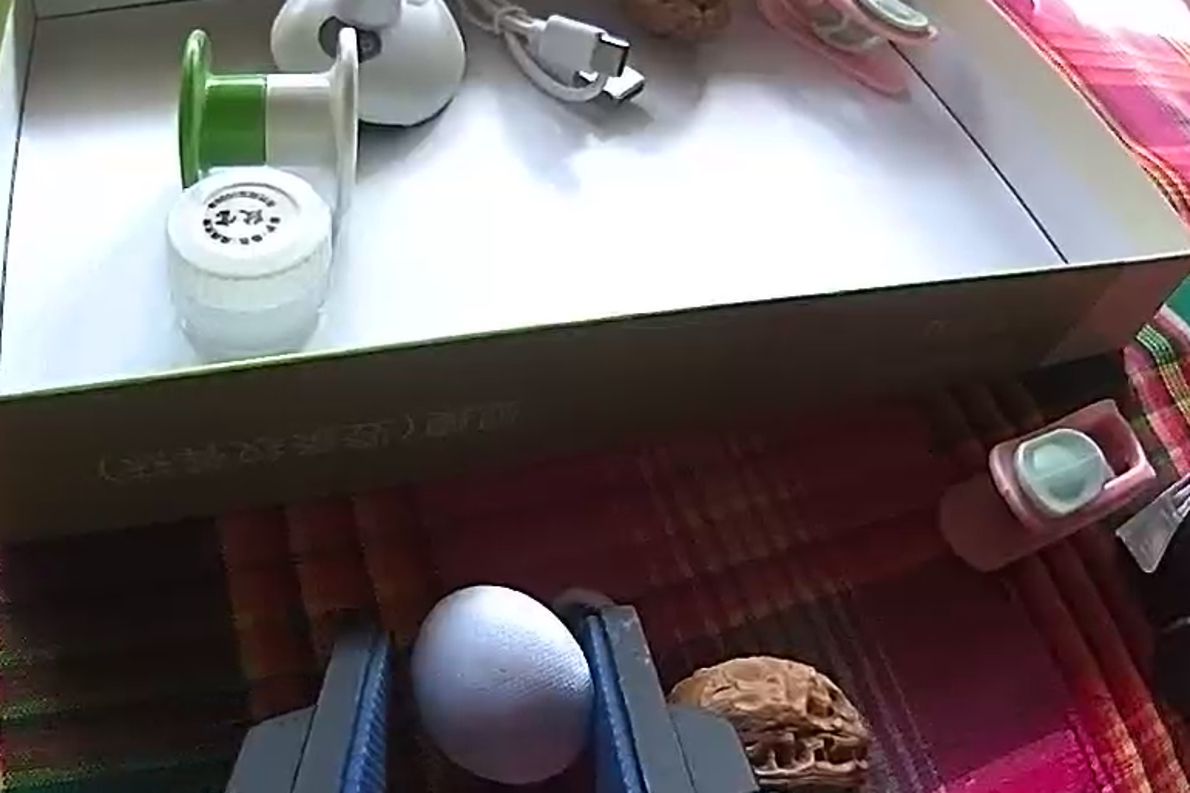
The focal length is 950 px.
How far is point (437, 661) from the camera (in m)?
0.109
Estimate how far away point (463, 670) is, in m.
0.107
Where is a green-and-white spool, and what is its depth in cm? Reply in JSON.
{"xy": [270, 113], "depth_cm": 15.5}
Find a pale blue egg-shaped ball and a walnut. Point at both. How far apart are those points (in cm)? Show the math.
Pale blue egg-shaped ball: pixel (505, 687), depth: about 10.5 cm
Walnut: pixel (772, 738), depth: about 10.6 cm
Difference in the image plane: about 3.3 cm
Depth difference = 10.6 - 10.5 = 0.1 cm
Straight-line distance = sqrt(difference in the image plane^2 + depth difference^2) = sqrt(3.3^2 + 0.1^2) = 3.3 cm
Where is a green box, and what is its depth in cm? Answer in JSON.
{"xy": [486, 414], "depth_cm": 13.2}
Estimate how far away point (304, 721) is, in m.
0.097
